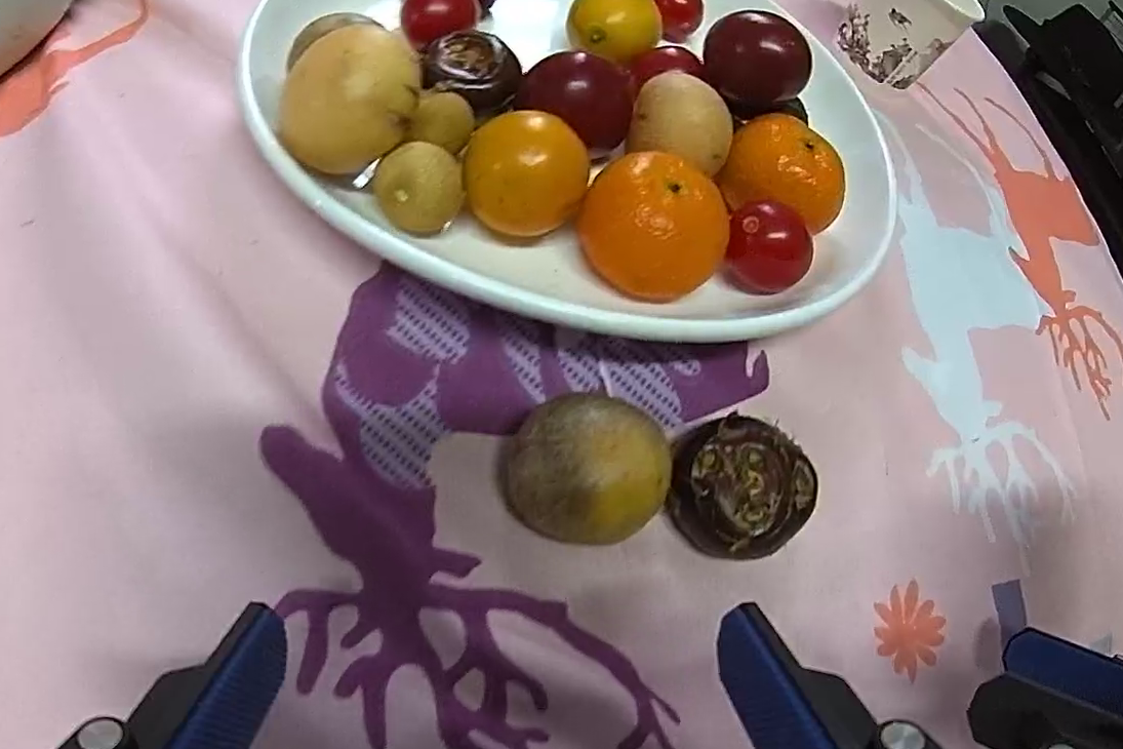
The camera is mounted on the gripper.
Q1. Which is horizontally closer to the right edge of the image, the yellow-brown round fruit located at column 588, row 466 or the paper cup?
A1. The paper cup

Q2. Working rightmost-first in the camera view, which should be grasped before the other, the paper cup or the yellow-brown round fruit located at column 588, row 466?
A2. The paper cup

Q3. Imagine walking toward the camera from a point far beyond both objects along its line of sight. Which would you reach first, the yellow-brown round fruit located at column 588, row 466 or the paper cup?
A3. The paper cup

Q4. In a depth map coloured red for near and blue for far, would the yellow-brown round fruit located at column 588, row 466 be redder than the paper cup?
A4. Yes

